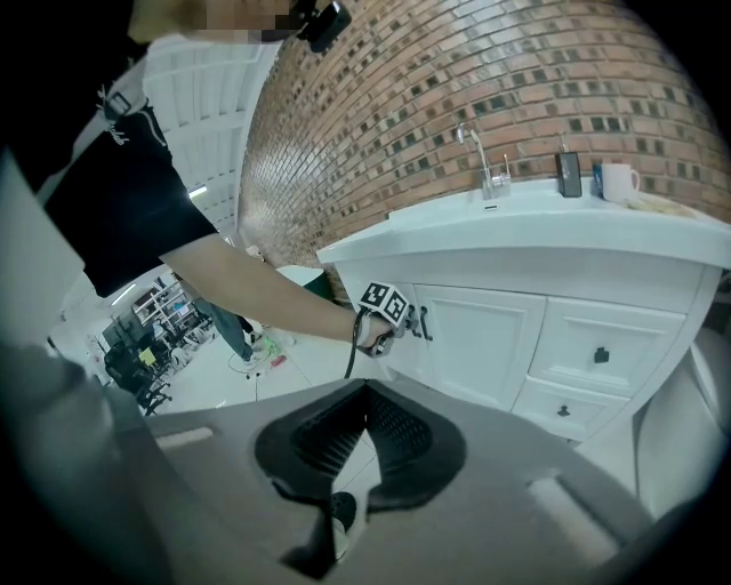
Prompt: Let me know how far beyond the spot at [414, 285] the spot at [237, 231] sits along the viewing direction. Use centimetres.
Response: 424.1cm.

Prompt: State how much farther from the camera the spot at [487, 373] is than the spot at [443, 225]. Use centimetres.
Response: 14.0cm.

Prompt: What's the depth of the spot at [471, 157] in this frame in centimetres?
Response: 48.4cm.

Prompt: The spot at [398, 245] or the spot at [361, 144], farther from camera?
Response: The spot at [361, 144].

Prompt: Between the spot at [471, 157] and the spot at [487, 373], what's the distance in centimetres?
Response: 73.8cm.

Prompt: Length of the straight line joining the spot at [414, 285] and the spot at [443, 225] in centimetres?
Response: 19.7cm.

